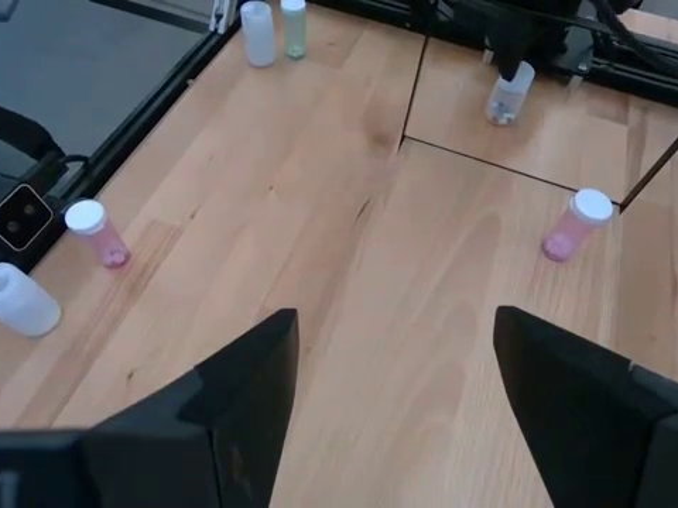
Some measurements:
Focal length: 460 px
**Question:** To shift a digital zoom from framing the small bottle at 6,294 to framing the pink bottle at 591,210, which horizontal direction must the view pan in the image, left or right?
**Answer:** right

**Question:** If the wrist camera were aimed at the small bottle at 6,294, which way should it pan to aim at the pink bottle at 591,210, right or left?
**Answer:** right

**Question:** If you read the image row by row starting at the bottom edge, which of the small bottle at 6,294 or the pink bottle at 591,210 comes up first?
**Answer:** the small bottle

